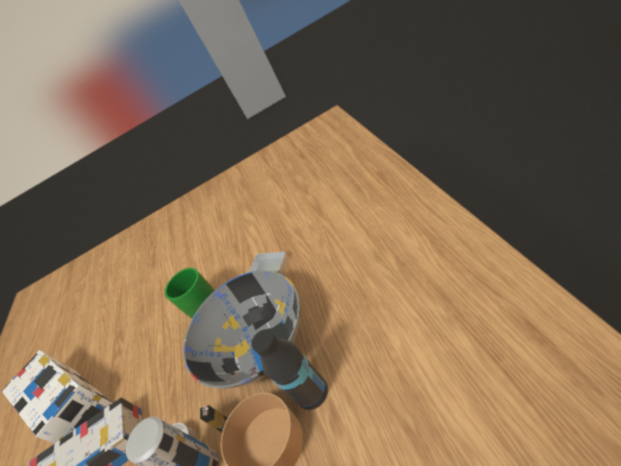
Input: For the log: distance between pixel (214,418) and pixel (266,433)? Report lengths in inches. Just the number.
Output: 3
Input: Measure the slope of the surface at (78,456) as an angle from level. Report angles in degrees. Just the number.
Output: 0
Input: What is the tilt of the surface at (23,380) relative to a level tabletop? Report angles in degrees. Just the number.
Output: 0
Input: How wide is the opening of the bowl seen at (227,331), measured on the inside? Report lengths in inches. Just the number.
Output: 8
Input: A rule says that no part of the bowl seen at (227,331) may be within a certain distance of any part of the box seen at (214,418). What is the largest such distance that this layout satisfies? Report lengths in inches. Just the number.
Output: 1
